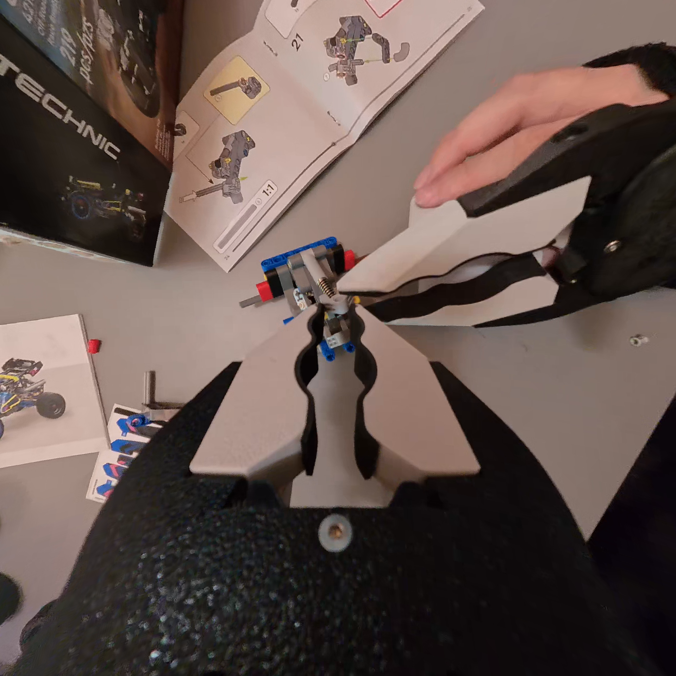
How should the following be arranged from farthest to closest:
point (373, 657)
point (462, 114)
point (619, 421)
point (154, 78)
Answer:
point (619, 421), point (462, 114), point (154, 78), point (373, 657)

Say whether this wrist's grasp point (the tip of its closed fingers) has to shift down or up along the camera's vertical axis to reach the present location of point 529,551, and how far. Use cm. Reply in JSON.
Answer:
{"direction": "down", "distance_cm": 5.3}

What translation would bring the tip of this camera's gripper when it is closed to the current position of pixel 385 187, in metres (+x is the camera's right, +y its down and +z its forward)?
(0.036, -0.100, 0.062)

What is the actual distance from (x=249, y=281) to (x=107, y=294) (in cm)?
10.4

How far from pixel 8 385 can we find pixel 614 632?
32.8 cm

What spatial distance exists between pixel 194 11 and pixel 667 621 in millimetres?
555

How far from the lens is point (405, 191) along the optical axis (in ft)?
0.707

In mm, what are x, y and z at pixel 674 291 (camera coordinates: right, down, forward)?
(274, -38, 231)

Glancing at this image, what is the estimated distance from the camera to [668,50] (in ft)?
0.364

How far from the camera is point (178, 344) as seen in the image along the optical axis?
0.216m

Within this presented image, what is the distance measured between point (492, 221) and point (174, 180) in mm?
213

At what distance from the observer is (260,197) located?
20.4 cm

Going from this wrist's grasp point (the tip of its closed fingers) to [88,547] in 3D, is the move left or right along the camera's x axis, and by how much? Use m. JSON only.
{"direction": "left", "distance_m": 0.047}

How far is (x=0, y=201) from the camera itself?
0.351ft

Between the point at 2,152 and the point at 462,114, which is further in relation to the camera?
the point at 462,114

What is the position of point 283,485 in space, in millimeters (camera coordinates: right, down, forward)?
(-14, 37, 72)

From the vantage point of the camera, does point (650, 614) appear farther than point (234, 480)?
Yes

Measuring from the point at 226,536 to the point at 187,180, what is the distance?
0.232m

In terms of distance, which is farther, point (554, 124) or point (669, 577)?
point (669, 577)

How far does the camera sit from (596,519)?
0.244 meters

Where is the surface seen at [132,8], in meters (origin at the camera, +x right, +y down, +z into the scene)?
(-0.108, -0.173, 0.149)

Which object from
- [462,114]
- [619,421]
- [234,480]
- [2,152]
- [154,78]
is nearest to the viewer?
[234,480]

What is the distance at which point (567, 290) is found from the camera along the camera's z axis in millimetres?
139

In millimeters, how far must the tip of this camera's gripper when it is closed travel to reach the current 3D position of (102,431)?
209

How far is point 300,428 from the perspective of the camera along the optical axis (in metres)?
0.073

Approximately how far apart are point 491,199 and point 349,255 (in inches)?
4.48

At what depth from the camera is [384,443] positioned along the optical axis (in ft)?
0.228
